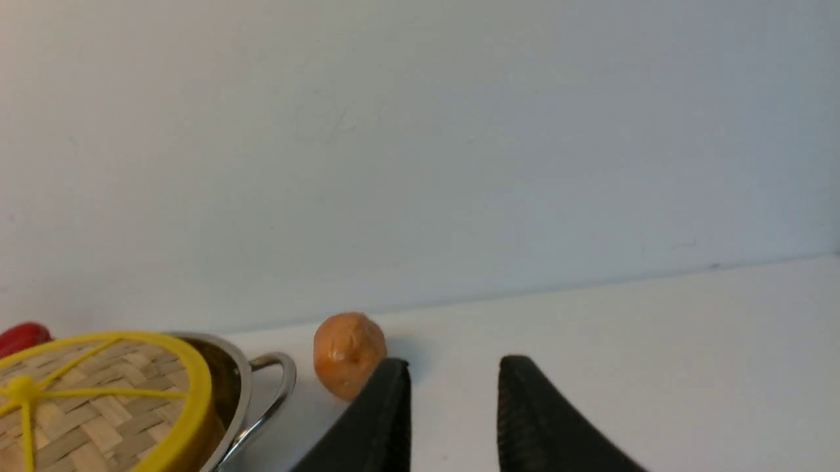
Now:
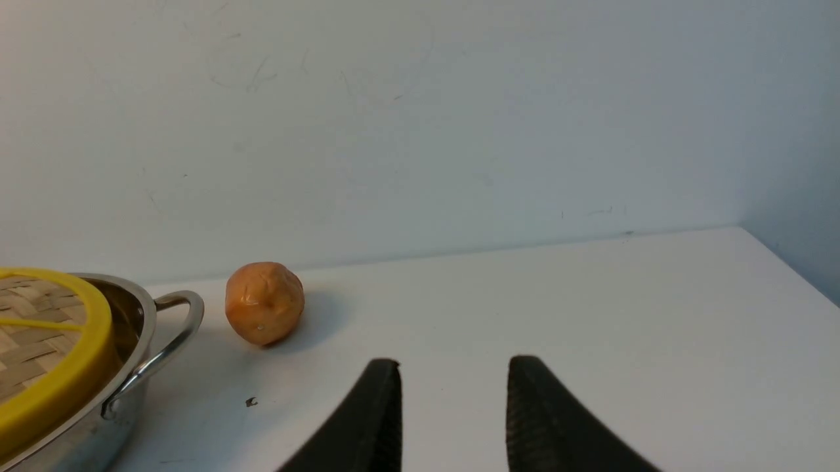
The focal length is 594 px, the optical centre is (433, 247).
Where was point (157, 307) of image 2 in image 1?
[253, 368]
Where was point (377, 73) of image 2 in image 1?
[448, 123]
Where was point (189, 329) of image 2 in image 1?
[284, 395]
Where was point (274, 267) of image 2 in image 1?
[358, 320]
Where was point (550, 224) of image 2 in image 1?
[631, 261]
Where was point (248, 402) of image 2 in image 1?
hidden
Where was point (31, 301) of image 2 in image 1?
[140, 369]
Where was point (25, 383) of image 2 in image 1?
[139, 455]
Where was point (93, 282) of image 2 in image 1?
[193, 343]
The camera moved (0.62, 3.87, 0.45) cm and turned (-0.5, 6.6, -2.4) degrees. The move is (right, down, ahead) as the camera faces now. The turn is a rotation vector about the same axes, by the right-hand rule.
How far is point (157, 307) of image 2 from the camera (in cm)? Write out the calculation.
Match in image 1: (253, 368)
Lens distortion: small
Without the rotation = (253, 368) rotated by (0.5, -6.6, 2.4) degrees = (171, 358)
Parallax in y = 358 - 307 = 51 px
Pixels from centre = 358 - 247 = 111 px
Depth = (focal length * move down - pixels from centre * move ahead) / parallax = (594 * 3.87 - 111 * 0.45) / 51 = (2298.78 - 49.95) / 51 = 2248.83 / 51 = 44.1 cm
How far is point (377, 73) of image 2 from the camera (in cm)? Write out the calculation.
Match in image 1: (448, 123)
Lens distortion: small
Without the rotation = (448, 123) rotated by (0.5, -6.6, 2.4) degrees = (385, 116)
Parallax in y = 116 - 73 = 43 px
Pixels from centre = 116 - 247 = -131 px
Depth = (focal length * move down - pixels from centre * move ahead) / parallax = (594 * 3.87 - (-131) * 0.45) / 43 = (2298.78 - (-58.95)) / 43 = 2357.73 / 43 = 54.8 cm
